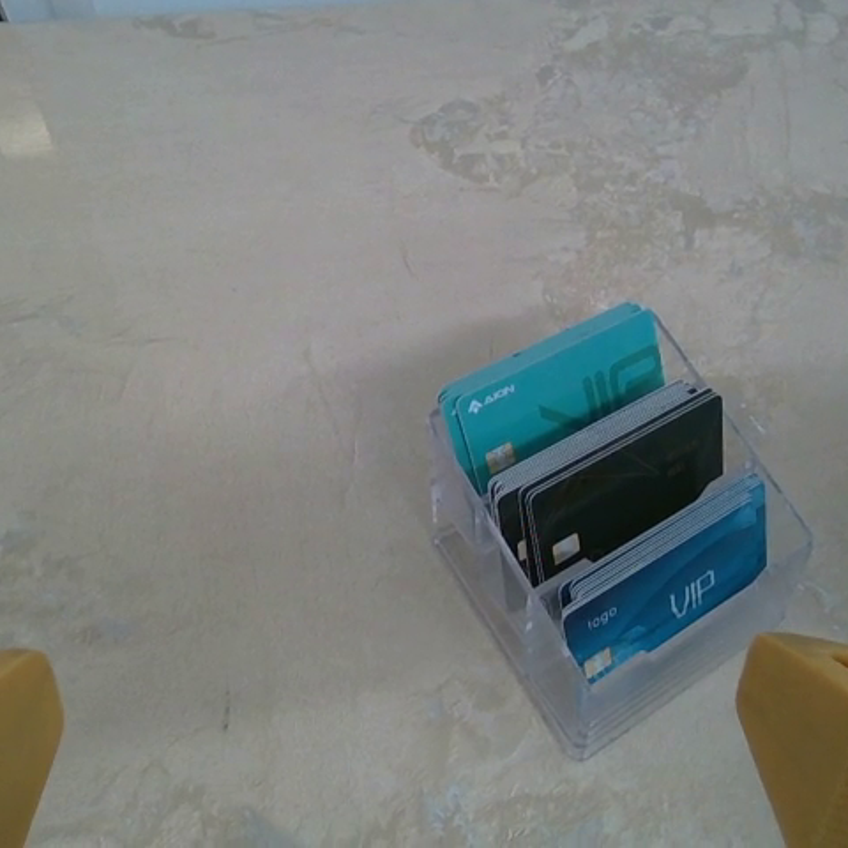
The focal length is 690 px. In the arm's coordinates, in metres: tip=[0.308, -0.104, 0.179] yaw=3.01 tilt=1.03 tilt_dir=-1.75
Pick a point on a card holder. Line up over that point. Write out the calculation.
Card holder: at (587, 714)
Where the gripper would land: (354, 783)
Error right in the image: about 0.073 m
Error up in the image: about 0.018 m
Image right, in the arm's axes = (cos(yaw), sin(yaw)) = (cos(3.01), sin(3.01)) = (-0.991, 0.131)
Image up, in the arm's axes = (-sin(yaw), cos(yaw)) = (-0.131, -0.991)
Move = error right * image right + error up * image up = 0.073 * (-0.991, 0.131) + 0.018 * (-0.131, -0.991) = (-0.075, -0.008) m
Goal = tip + move = (0.308, -0.104) + (-0.075, -0.008) = (0.233, -0.112) m
Length of the move = sqrt((-0.075)^2 + (-0.008)^2) = 0.075 m
Lined up already (within 0.02 m)? 0.075 >= 0.02, so no
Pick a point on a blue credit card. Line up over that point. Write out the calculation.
Blue credit card: at (677, 575)
Where the gripper would land: (354, 783)
Error right in the image: about 0.106 m
Error up in the image: about 0.060 m
Image right, in the arm's axes = (cos(yaw), sin(yaw)) = (cos(3.01), sin(3.01)) = (-0.991, 0.131)
Image up, in the arm's axes = (-sin(yaw), cos(yaw)) = (-0.131, -0.991)
Move = error right * image right + error up * image up = 0.106 * (-0.991, 0.131) + 0.060 * (-0.131, -0.991) = (-0.113, -0.046) m
Goal = tip + move = (0.308, -0.104) + (-0.113, -0.046) = (0.195, -0.150) m
Length of the move = sqrt((-0.113)^2 + (-0.046)^2) = 0.122 m
Lined up already (within 0.02 m)? 0.122 >= 0.02, so no
